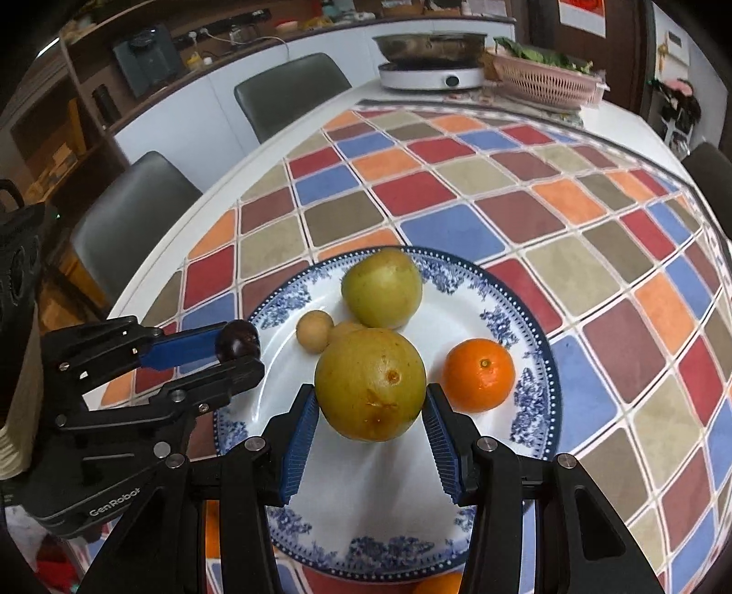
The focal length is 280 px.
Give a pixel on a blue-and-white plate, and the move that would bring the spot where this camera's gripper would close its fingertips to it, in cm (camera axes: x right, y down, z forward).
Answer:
[540,366], offset (9.8, -0.6, 1.2)

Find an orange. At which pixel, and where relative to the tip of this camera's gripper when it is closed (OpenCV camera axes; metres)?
[479,375], offset (0.052, -0.007, 0.000)

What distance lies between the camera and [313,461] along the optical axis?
0.149m

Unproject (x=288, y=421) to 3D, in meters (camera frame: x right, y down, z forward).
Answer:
(-0.029, 0.038, 0.091)

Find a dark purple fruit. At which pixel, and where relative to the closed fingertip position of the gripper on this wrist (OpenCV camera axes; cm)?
(238, 345), offset (-7.1, -2.0, 1.0)

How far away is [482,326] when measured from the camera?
0.554ft

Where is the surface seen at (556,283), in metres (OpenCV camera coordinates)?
(0.142, -0.024, 0.181)

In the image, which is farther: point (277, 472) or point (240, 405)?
point (240, 405)

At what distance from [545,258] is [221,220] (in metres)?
0.367

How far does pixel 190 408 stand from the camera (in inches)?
3.80

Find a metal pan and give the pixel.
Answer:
(430, 60)

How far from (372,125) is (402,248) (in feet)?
1.052

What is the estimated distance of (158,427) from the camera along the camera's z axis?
0.080 meters

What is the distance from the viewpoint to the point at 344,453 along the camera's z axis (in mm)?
149

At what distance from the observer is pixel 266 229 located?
0.281m

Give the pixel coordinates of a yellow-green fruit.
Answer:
(382,288)

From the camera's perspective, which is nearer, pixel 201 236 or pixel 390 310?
pixel 390 310

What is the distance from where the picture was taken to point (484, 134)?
1.047 feet

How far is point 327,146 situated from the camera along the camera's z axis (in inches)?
14.51

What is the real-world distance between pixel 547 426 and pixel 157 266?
0.456 m

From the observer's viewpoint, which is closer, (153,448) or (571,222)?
(153,448)

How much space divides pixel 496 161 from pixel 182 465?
0.377 m
